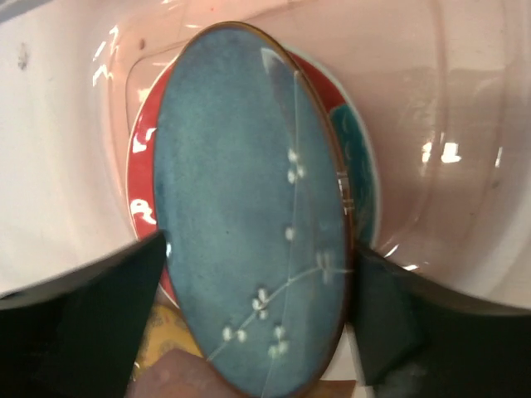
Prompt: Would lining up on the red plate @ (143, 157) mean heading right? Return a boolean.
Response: false

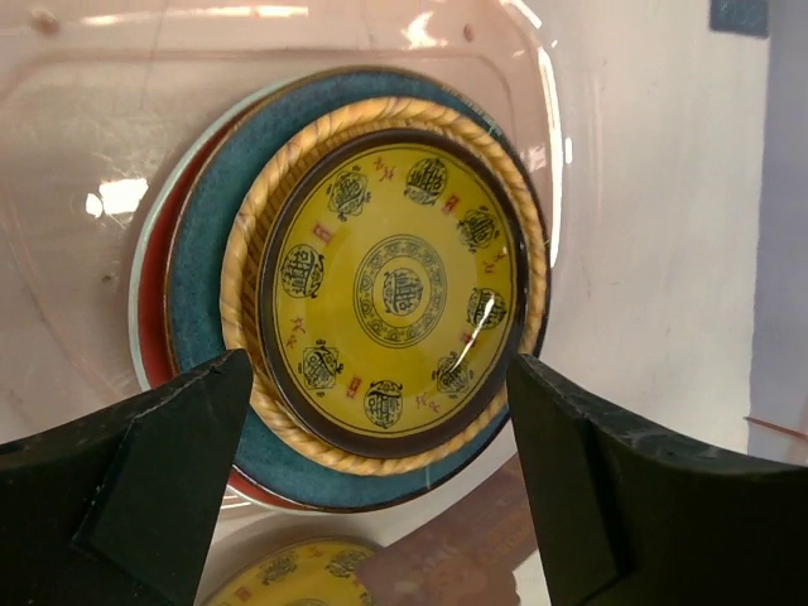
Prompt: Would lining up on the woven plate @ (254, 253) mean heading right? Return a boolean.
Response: false

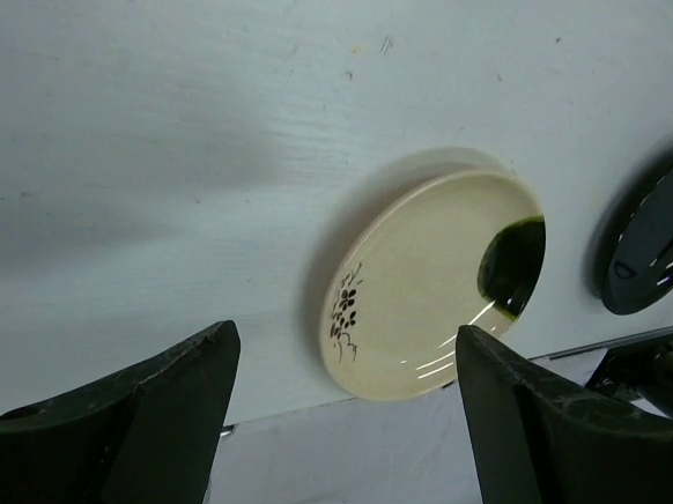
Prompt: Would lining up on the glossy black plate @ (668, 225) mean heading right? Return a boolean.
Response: true

